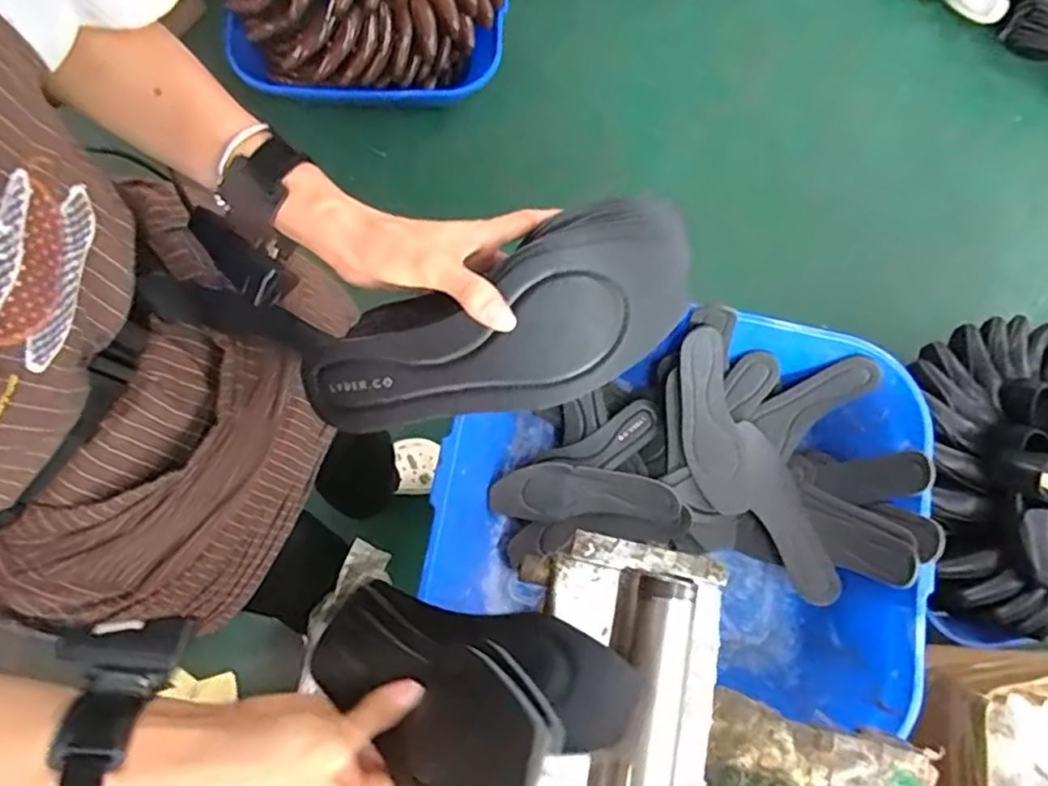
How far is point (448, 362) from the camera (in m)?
0.35
